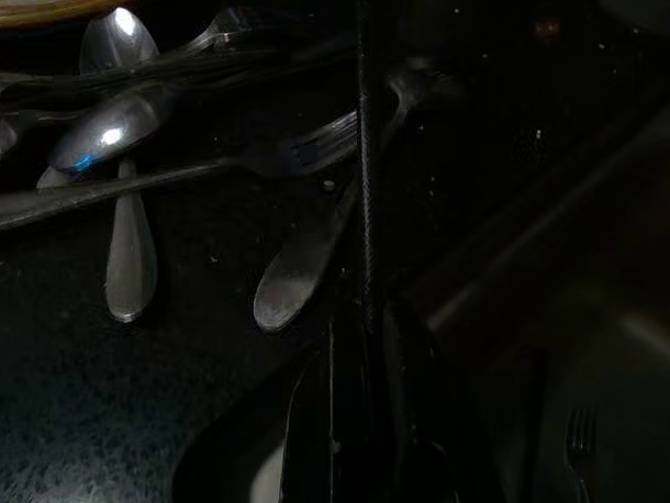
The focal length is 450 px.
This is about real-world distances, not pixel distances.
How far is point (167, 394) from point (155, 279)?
0.04 metres

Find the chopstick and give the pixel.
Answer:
(365, 152)

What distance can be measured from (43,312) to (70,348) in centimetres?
1.8

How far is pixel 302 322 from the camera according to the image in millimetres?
157

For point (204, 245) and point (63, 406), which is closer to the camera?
point (63, 406)

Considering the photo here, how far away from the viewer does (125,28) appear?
22.9 cm

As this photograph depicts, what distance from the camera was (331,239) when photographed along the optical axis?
175 mm

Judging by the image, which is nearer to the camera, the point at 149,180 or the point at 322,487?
the point at 322,487

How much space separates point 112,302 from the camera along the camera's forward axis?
0.15 meters

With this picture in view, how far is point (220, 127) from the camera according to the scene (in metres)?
0.21

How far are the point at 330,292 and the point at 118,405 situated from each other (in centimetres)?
7.7

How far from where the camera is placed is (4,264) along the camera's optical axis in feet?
0.52

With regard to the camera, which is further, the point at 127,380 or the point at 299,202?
the point at 299,202

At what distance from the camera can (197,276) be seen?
0.16 meters

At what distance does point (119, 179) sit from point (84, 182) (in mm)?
13

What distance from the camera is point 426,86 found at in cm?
22.9

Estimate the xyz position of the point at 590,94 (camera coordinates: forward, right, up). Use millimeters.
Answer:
(238, 137, 84)

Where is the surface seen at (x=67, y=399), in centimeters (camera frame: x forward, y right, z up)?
(13.5, -8.1, -4.5)
